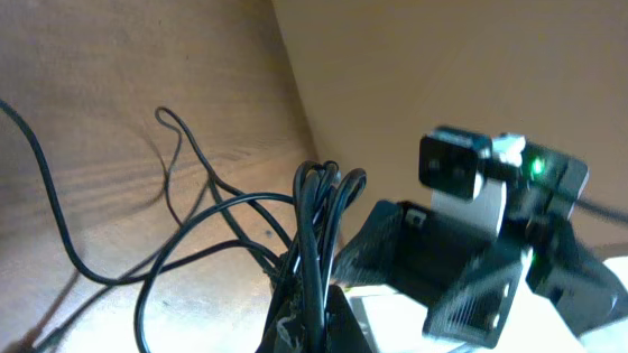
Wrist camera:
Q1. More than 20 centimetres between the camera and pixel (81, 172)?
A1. yes

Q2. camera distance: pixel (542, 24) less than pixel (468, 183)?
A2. no

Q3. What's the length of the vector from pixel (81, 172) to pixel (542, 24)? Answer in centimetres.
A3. ~84.5 centimetres

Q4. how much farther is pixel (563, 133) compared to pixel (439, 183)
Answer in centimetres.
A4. ~51.0 centimetres

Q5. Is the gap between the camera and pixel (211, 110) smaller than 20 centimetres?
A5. no

